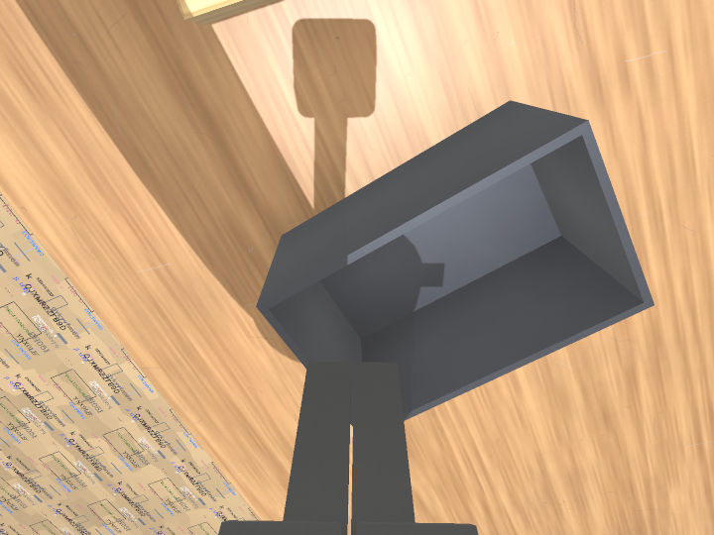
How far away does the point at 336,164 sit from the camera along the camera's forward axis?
234 millimetres

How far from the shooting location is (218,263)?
0.838 feet

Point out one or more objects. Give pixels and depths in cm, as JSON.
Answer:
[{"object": "bin", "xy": [463, 263], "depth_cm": 25.6}]

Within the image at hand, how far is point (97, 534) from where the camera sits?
1641 millimetres

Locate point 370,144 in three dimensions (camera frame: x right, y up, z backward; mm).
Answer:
(7, 63, -230)

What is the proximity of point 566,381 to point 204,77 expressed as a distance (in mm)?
282

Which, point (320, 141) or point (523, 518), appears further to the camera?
point (523, 518)

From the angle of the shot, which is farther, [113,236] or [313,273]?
[113,236]

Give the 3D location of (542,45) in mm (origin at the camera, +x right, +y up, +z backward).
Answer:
(88, 105, -212)

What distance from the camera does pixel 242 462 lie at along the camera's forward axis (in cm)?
32.2

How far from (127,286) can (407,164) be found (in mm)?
174

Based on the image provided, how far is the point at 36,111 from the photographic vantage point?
21.9 centimetres

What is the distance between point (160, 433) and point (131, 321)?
53.90 inches

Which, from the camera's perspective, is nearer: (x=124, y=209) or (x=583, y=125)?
(x=583, y=125)

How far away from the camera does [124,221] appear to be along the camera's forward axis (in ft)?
0.800

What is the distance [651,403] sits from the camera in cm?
30.8

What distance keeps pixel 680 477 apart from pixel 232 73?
414 mm

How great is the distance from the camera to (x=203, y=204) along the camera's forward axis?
0.241 m
